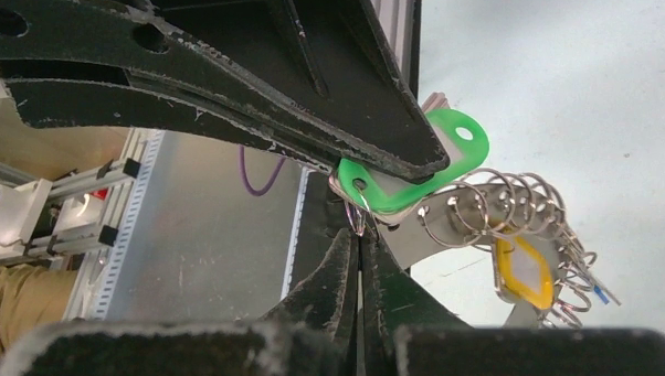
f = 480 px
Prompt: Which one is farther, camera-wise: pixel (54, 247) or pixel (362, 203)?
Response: Pixel (54, 247).

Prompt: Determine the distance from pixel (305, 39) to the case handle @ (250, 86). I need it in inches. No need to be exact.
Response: I can't find the case handle in this picture.

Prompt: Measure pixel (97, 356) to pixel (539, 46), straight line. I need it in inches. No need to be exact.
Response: Around 20 inches.

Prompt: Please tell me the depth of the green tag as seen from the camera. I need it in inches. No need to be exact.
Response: Around 5 inches.

